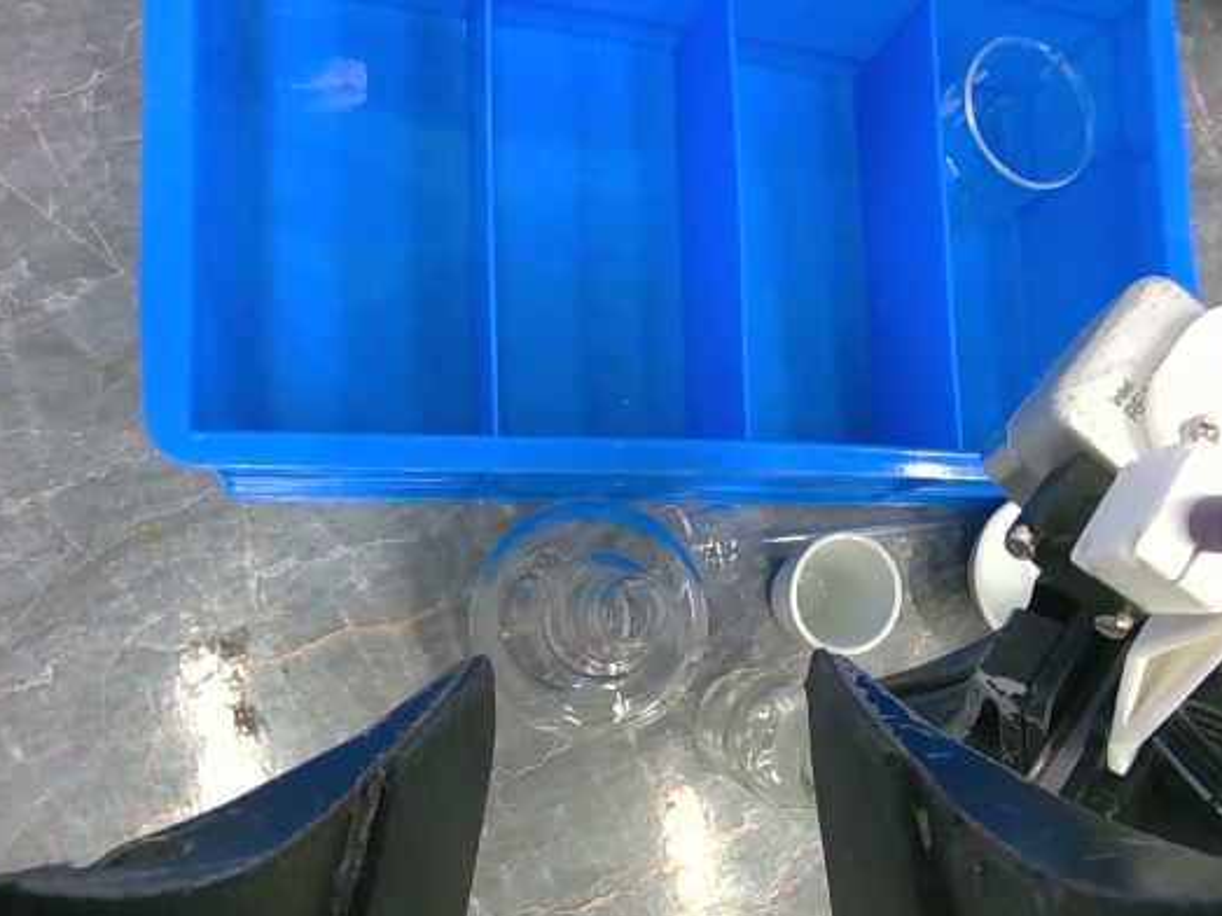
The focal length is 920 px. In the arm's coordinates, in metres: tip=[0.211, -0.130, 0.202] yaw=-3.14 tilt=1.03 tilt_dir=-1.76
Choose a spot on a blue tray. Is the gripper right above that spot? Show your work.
Blue tray: pixel (484, 246)
Where the gripper would land: (520, 680)
Offset right in the image ~ -0.015 m
Offset up in the image ~ 0.137 m
Image right, in the arm's axes = (cos(yaw), sin(yaw)) = (cos(-3.14), sin(-3.14)) = (-1.000, -0.002)
Image up, in the arm's axes = (-sin(yaw), cos(yaw)) = (0.002, -1.000)
Move = offset right * image right + offset up * image up = -0.015 * (-1.000, -0.002) + 0.137 * (0.002, -1.000) = (0.015, -0.137) m
Target = tip + move = (0.211, -0.130) + (0.015, -0.137) = (0.226, -0.267) m
Distance to move = sqrt(0.015**2 + (-0.137)**2) = 0.138 m
Lined up (within 0.02 m)? 0.138 >= 0.02, so no
